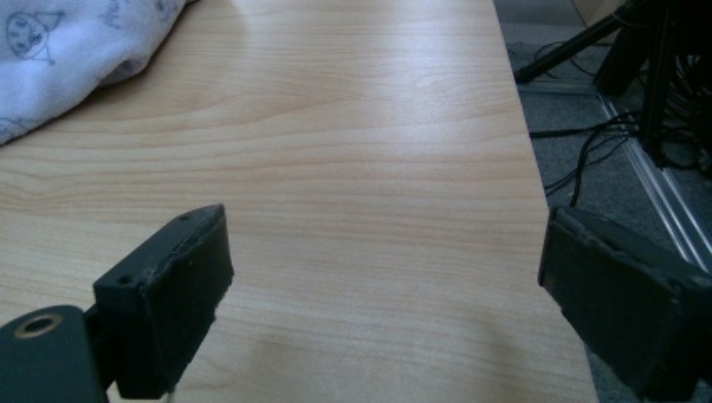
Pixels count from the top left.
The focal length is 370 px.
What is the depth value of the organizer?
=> I don't see any organizer in this image.
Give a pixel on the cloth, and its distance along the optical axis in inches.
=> (68, 51), 6.8 inches
